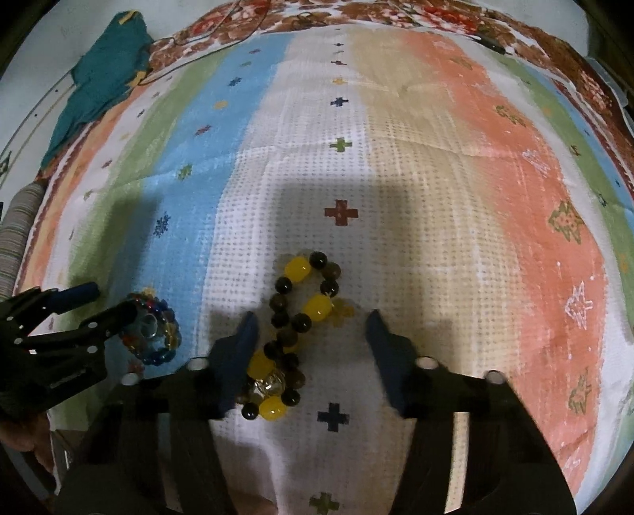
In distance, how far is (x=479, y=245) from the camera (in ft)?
0.408

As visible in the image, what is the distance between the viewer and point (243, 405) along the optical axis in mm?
109

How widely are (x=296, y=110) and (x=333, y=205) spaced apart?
0.384 ft

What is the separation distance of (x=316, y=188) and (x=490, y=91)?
27.7 cm

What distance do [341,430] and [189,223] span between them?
168 mm

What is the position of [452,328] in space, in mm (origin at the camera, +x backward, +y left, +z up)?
(-111, -72, -37)

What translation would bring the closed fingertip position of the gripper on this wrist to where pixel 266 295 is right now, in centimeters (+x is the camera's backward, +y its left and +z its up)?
(-0.4, 2.9, 1.6)

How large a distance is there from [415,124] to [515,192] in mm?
98

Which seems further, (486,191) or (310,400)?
(486,191)

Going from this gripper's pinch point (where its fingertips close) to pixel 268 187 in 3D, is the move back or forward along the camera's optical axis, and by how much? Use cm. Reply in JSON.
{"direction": "forward", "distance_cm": 3.1}

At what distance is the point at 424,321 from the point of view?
115 millimetres

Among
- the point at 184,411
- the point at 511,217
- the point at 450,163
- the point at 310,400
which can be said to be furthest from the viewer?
the point at 450,163

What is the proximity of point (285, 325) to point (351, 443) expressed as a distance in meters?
0.072

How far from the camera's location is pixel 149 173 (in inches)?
7.93

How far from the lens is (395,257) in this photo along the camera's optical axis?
12.9 centimetres

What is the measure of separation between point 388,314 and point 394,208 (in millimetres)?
63

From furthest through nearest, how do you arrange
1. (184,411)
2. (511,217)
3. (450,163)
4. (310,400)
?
(450,163) → (511,217) → (310,400) → (184,411)

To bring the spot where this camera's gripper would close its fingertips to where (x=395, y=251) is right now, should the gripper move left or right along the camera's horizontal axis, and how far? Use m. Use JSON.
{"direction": "right", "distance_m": 0.043}

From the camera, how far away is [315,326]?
122mm

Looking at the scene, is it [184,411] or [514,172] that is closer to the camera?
[184,411]

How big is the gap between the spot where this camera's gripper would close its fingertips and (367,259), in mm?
45

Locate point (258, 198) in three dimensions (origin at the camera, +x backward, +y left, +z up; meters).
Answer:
(-0.158, 0.039, 0.041)

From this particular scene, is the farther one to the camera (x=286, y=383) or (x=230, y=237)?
(x=230, y=237)

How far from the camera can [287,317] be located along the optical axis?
0.410 feet

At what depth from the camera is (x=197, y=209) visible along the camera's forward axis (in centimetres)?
16.6

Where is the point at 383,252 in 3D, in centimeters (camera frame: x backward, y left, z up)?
(-13.2, -3.7, 0.3)

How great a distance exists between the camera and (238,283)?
13.8 centimetres
